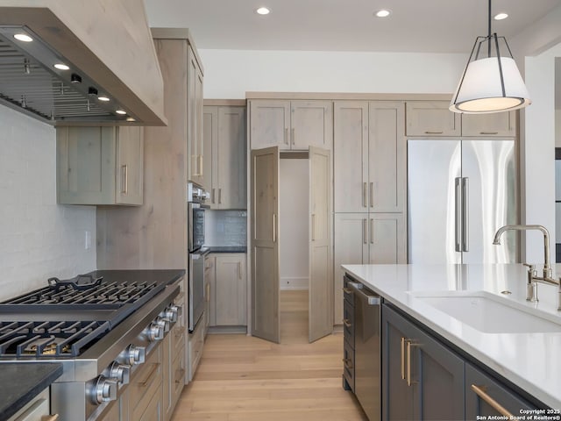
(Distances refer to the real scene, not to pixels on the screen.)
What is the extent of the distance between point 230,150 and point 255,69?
1.12 metres

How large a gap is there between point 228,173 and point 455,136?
2484 millimetres

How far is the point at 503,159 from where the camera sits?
4.25m

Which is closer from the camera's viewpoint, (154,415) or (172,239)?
(154,415)

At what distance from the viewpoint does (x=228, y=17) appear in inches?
157

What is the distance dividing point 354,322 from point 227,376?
4.00 ft

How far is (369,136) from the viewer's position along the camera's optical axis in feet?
14.1

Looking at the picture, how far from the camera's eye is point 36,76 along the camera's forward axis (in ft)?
4.66

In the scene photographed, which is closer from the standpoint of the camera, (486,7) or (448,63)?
(486,7)

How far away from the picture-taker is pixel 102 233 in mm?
2777

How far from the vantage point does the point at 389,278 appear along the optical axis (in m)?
2.26

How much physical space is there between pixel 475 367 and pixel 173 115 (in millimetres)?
2395

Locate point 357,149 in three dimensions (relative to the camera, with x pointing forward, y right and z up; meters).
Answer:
(4.29, 0.82, 0.65)

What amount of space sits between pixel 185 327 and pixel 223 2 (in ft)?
9.48

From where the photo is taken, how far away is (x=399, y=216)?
429 cm

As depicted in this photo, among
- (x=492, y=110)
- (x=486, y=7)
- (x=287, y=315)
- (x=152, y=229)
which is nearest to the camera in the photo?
(x=492, y=110)

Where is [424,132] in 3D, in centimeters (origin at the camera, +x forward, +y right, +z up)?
(430, 154, 84)

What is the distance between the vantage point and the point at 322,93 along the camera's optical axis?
422 centimetres

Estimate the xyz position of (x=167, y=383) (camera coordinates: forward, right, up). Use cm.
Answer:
(221, -62, -95)

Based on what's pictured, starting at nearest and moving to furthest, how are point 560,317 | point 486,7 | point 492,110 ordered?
1. point 560,317
2. point 492,110
3. point 486,7

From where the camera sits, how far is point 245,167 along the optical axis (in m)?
4.42

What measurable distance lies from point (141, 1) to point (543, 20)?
4027 millimetres

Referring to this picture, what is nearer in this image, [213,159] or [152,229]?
[152,229]
